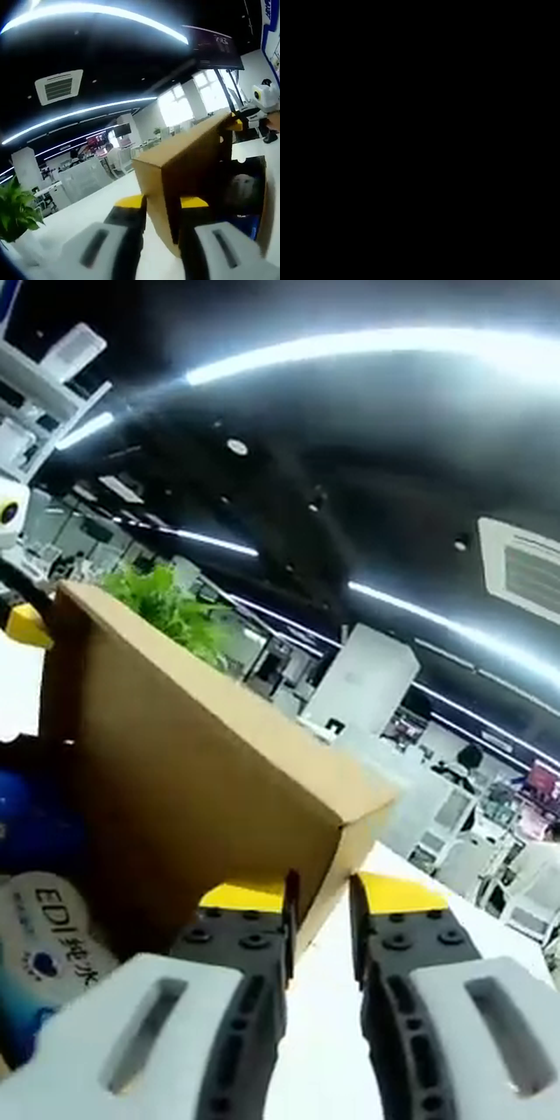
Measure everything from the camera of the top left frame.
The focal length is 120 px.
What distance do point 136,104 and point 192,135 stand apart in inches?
226.52

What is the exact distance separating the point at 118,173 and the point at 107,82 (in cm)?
230.9

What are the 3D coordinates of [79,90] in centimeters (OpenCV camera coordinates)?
(-153.1, -119.5, 255.7)

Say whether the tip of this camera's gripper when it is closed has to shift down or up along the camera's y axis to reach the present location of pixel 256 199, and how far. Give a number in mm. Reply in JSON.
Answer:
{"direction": "down", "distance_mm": 76}

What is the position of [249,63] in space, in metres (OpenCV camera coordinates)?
(3.460, -2.619, 2.194)

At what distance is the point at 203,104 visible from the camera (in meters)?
4.120

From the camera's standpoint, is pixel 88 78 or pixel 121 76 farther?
pixel 121 76

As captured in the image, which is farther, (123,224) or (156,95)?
(156,95)

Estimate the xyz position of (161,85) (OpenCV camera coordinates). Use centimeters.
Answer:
(77.1, -212.4, 438.2)

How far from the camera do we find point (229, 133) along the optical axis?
0.911 feet

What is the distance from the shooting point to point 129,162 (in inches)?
110.66

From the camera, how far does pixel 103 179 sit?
1.072m

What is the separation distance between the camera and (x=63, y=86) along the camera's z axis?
185.5cm

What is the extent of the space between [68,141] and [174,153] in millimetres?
5885

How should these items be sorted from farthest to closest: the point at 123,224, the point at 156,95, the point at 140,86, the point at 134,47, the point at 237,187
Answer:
the point at 156,95 → the point at 140,86 → the point at 134,47 → the point at 237,187 → the point at 123,224

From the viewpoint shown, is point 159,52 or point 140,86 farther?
point 140,86

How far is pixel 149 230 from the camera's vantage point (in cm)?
28.0

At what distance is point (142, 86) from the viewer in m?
4.054

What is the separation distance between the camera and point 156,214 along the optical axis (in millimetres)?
117

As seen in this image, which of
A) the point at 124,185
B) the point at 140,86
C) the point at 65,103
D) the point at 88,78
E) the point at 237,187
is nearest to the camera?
the point at 237,187

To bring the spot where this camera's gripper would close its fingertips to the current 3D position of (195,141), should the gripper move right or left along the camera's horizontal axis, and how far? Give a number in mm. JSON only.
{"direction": "right", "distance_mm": 41}

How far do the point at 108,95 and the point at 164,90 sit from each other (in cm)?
266.7

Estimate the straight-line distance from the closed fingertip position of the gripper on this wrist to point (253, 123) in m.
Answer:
0.303

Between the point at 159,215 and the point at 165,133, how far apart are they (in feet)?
11.679

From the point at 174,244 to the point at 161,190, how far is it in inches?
4.14

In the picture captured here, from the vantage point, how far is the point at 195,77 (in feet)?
13.218

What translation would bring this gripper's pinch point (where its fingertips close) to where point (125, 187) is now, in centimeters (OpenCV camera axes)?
(-11.3, 24.1, 60.9)
